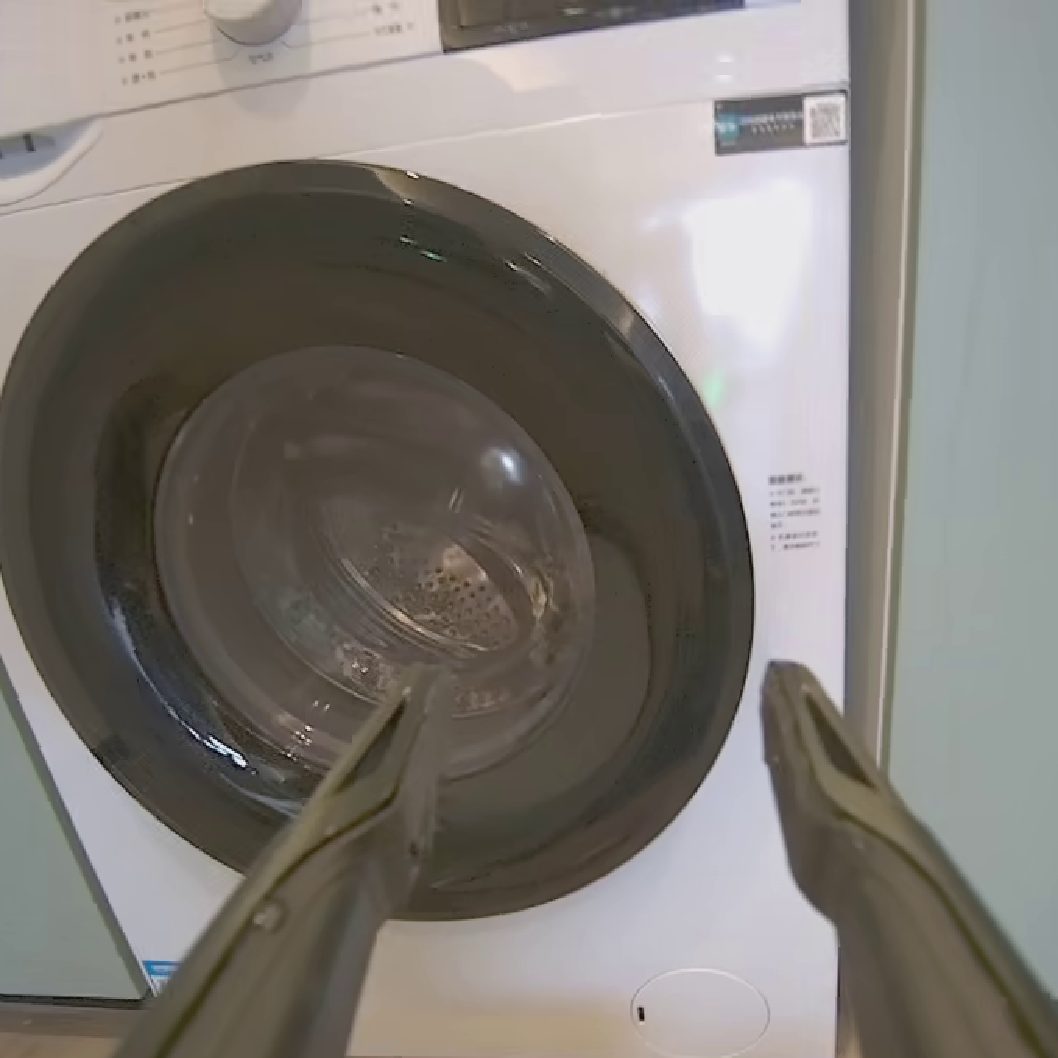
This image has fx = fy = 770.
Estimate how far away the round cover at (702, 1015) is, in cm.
62.6
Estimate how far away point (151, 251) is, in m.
0.420
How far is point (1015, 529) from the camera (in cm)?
47.9
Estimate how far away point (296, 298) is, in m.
0.434
